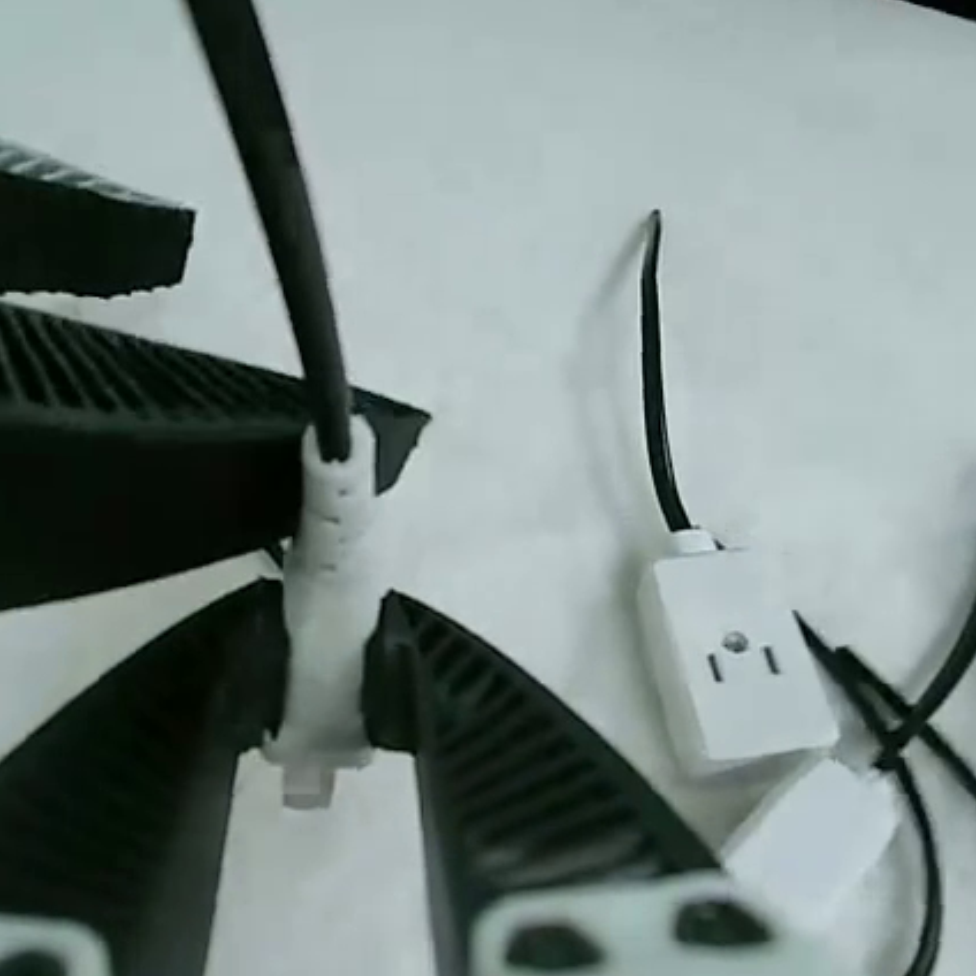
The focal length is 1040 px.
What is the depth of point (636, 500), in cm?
27.6
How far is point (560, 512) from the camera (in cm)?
27.5
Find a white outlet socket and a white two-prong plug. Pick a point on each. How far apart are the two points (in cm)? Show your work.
White outlet socket: pixel (737, 659), depth ~ 23.1 cm
White two-prong plug: pixel (318, 703), depth ~ 12.7 cm
Offset in the image plane ~ 9.1 cm
Depth offset = 23.1 - 12.7 = 10.4 cm
Total distance = sqrt(offset in the image plane**2 + depth offset**2) = sqrt(9.1**2 + 10.4**2) = 13.8 cm
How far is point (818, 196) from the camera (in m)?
0.34
